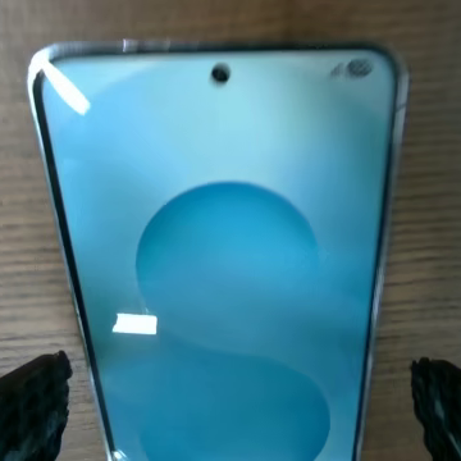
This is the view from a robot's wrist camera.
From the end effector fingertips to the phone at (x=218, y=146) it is 0.052 m.
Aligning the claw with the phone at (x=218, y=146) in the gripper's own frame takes 0.005 m to the left and 0.051 m up.
